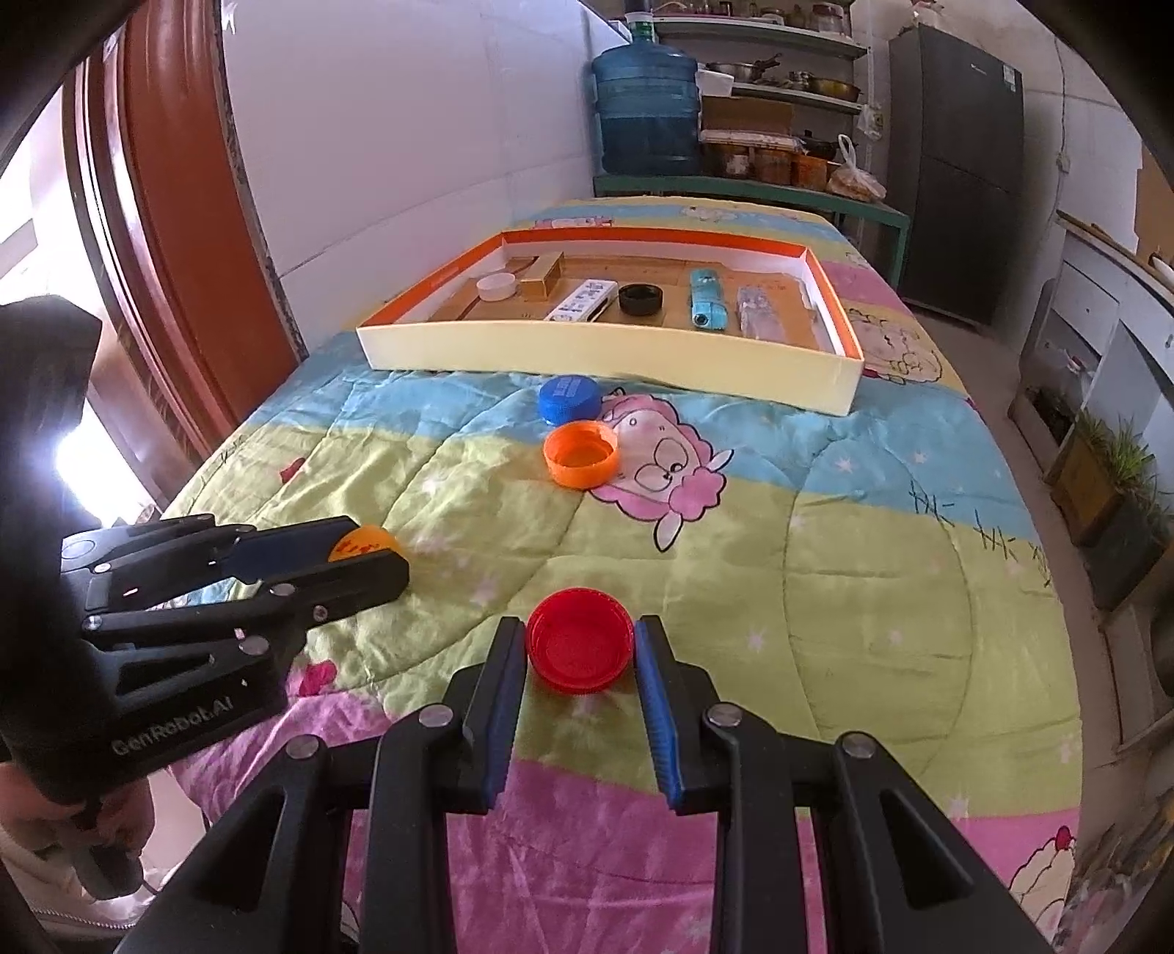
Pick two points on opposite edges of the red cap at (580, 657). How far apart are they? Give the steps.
Real span ≈ 3.1 cm
Edge pixels: (580, 588), (580, 695)
Span in pixels = 695 − 588 = 107 px
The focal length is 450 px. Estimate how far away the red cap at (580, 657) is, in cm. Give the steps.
Distance = focal length × real span / span in pixels = 450 × 3.1 / 107 = 13.0 cm
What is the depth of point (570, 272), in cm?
35.6
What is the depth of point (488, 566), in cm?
16.0
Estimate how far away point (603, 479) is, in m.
0.180
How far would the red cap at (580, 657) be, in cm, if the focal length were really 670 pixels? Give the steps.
Distance = focal length × real span / span in pixels = 670 × 3.1 / 107 = 19.4 cm
